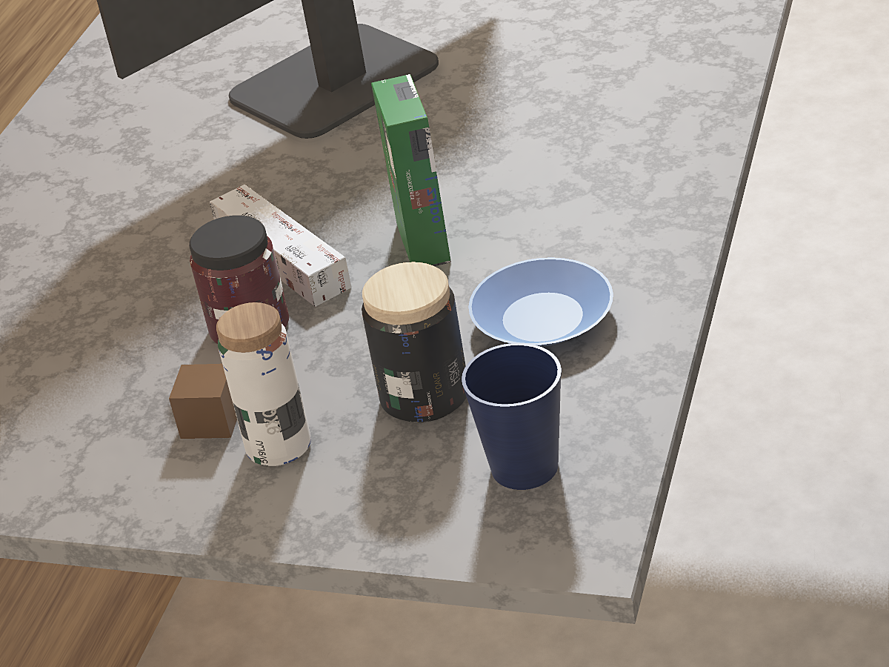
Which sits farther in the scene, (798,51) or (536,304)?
(798,51)

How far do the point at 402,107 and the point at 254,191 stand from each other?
246 mm

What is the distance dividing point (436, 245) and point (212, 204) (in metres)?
0.264

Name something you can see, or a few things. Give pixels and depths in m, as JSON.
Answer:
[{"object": "plate", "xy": [541, 301], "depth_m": 1.847}, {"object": "box", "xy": [411, 170], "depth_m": 1.853}]

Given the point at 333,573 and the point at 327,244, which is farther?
the point at 327,244

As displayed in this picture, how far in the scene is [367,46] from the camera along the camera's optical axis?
230.0 cm

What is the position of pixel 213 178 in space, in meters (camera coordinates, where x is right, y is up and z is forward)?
(-0.263, 0.177, 2.123)

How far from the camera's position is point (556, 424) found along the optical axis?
1612mm

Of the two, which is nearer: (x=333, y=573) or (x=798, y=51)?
(x=333, y=573)

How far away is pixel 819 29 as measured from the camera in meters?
3.911

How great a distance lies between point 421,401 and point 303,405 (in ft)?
0.356

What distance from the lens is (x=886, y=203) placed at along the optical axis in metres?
3.383

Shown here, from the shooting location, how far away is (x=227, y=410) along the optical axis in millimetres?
1742

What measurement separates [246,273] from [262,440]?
0.194 meters

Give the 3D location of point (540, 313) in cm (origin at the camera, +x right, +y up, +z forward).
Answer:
(9.4, 2.0, 183.2)

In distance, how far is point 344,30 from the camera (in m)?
2.198

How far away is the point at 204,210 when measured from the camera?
6.798 feet

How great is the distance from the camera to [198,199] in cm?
209.0
